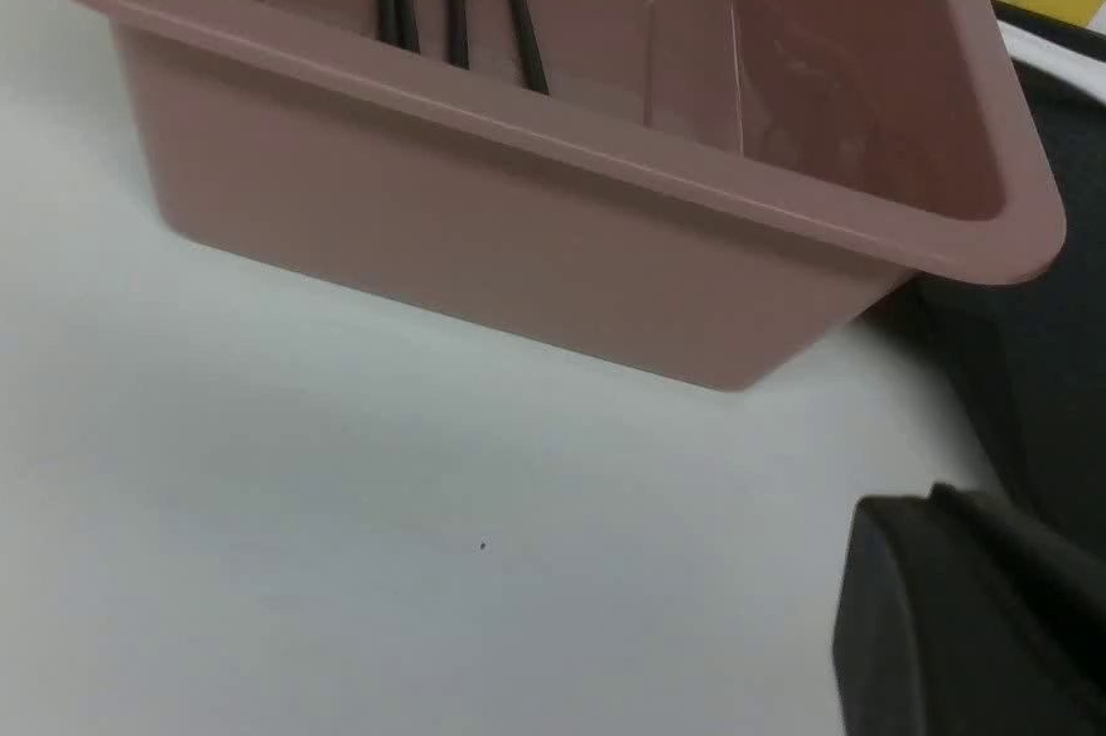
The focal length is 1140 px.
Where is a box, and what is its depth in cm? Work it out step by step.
Position in the image: (494, 246)
Edges: (134, 109), (1028, 109)
Span in pixels = 1028 - 134 = 894 px
Actual span ≈ 20.1 cm
Depth = focal length * actual span / span in pixels = 1140 * 20.1 / 894 = 25.6 cm
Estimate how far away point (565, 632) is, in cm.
23.9
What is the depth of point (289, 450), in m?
0.249
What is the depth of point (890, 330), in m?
0.340
